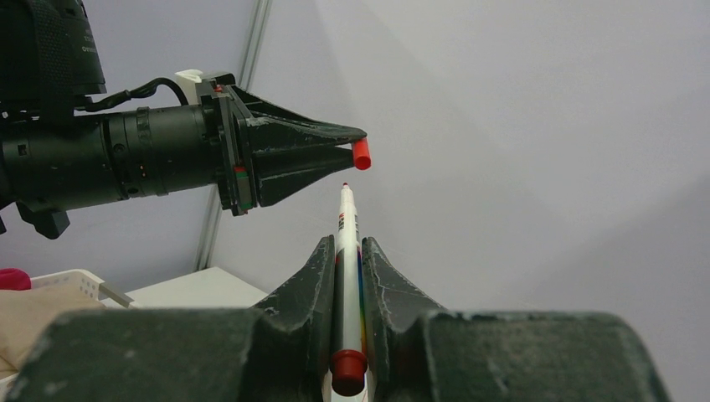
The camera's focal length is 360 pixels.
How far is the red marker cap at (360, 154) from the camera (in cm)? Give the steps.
True span ≈ 2.0 cm
Endpoints: (358, 141), (363, 169)
Span in pixels = √((363 - 358)² + (169 - 141)²) = 28 px
Distance = focal length × true span / span in pixels = 360 × 2.0 / 28 = 25.7 cm
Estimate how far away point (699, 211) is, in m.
0.610
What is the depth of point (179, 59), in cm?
76.5
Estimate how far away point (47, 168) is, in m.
0.203
